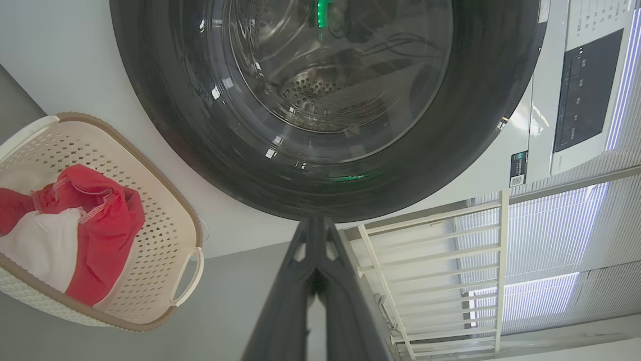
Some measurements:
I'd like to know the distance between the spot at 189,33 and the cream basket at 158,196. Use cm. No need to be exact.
29
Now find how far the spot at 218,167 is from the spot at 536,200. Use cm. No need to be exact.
186
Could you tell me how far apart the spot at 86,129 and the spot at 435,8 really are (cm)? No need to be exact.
48
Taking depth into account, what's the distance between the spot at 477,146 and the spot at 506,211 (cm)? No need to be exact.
142
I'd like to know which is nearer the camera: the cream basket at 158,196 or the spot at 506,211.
cream basket at 158,196
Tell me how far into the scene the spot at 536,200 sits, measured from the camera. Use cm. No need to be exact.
160
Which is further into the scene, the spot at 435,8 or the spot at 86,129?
spot at 86,129
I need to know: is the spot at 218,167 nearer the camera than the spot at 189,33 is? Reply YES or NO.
NO
